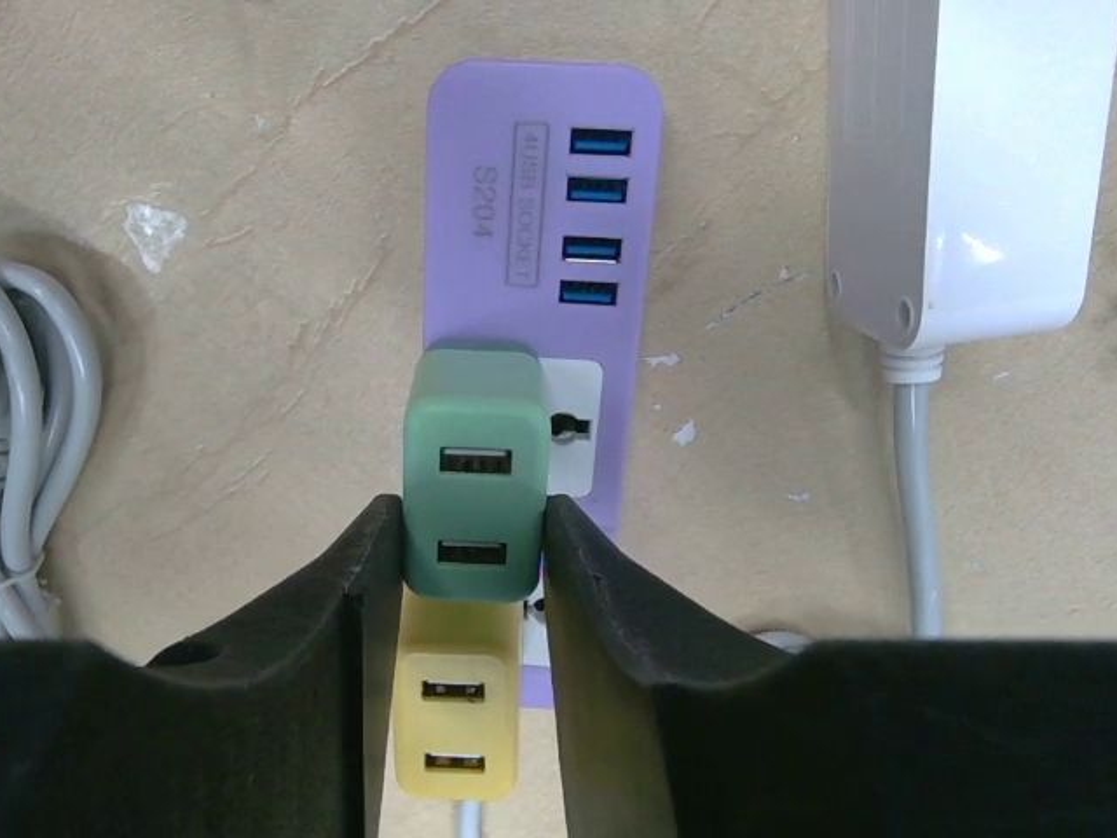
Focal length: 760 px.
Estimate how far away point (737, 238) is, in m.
0.188
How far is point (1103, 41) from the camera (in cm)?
12.7
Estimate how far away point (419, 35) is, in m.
0.178
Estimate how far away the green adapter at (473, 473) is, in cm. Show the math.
Actual size ~ 2.5 cm
Edge pixels: (404, 473), (547, 473)
Size in the image = 547 - 404 = 143 px
Distance = focal length * actual size / size in the image = 760 * 2.5 / 143 = 13.3 cm
